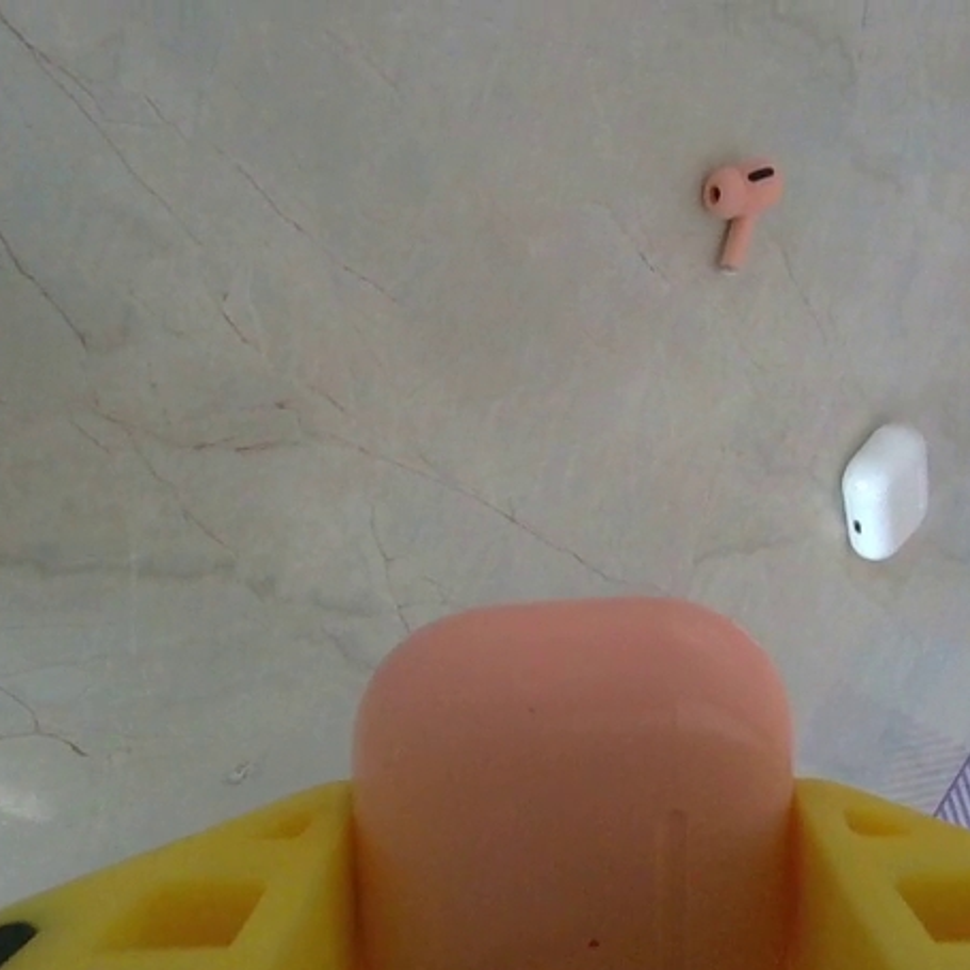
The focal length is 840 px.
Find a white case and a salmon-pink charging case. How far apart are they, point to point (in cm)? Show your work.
White case: at (885, 493), depth ≈ 34.3 cm
Salmon-pink charging case: at (572, 811), depth ≈ 7.7 cm
Offset across the image ≈ 13.4 cm
Depth offset = 34.3 − 7.7 = 26.6 cm
Distance = √(offset across the image² + depth offset²) = √(13.4² + 26.6²) = 29.8 cm
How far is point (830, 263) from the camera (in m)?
0.29
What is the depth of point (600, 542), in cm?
26.0
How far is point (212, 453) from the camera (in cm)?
16.7
